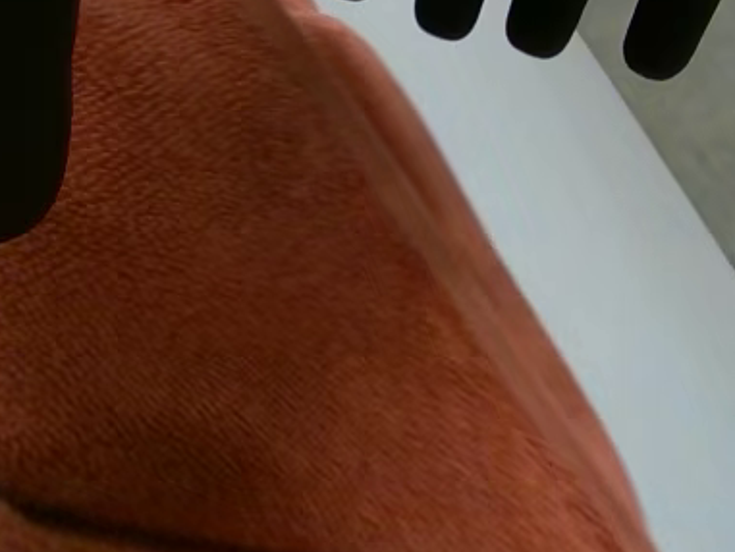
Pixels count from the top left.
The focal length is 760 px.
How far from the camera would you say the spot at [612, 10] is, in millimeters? Approx. 775 millimeters
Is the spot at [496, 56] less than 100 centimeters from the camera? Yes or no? Yes
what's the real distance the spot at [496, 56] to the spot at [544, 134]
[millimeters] Approx. 77 millimeters
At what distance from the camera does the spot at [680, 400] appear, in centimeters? Approx. 39.1 centimeters
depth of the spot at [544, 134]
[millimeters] Approx. 512 millimeters
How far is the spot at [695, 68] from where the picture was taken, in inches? Approx. 27.0 inches
